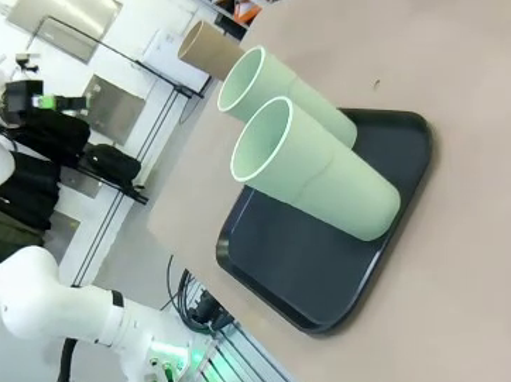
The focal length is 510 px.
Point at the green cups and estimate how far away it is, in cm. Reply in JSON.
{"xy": [304, 167], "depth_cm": 42.8}
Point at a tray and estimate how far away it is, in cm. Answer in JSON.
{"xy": [325, 247], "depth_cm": 57.5}
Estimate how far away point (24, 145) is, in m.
3.843
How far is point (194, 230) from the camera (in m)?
0.909
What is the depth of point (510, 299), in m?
0.352
